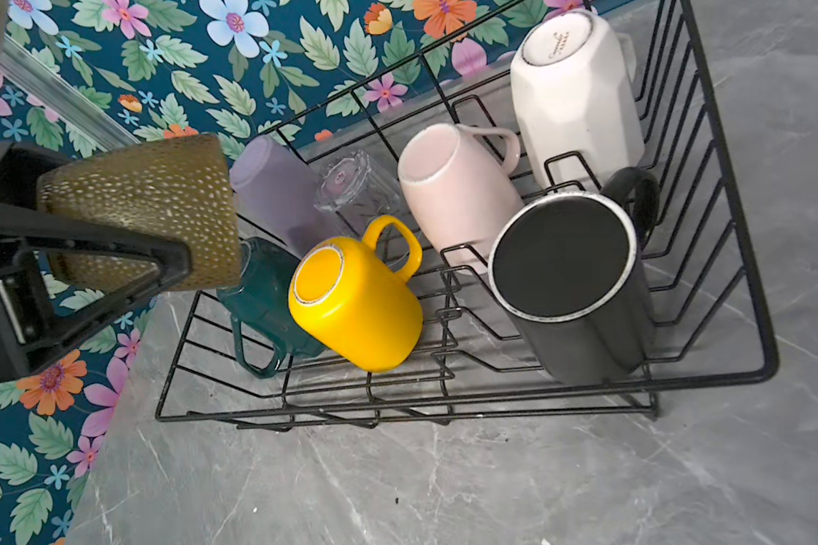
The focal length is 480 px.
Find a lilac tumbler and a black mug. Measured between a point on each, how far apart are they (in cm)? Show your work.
Lilac tumbler: at (277, 184), depth ≈ 46.6 cm
Black mug: at (568, 282), depth ≈ 26.0 cm
Offset in the image plane ≈ 22.2 cm
Depth offset = 46.6 - 26.0 = 20.6 cm
Straight-line distance = √(offset in the image plane² + depth offset²) = √(22.2² + 20.6²) = 30.3 cm
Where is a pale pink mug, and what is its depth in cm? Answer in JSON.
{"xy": [463, 198], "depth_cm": 35.5}
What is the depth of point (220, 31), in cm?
63.7
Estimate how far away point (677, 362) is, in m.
0.304
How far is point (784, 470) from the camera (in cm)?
27.0
